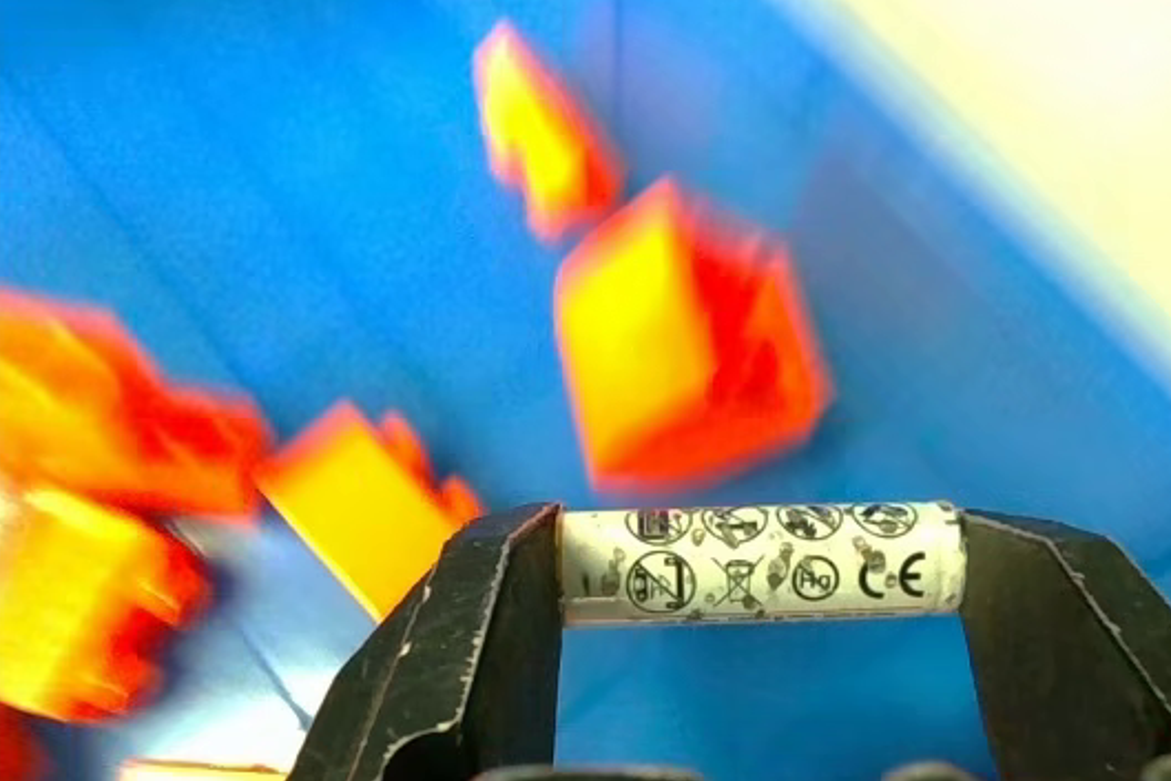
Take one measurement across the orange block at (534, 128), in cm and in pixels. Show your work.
Actual size ≈ 2.1 cm
Edges: (489, 161), (574, 101)
Size in pixels = √((574 - 489)² + (161 - 101)²) = 104 px
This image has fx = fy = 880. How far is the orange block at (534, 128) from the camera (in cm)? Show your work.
Depth = focal length × actual size / size in pixels = 880 × 2.1 / 104 = 17.8 cm
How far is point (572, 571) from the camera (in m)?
0.104
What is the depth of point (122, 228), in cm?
16.0
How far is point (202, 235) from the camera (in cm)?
16.2
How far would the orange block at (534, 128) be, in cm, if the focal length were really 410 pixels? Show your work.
Depth = focal length × actual size / size in pixels = 410 × 2.1 / 104 = 8.3 cm
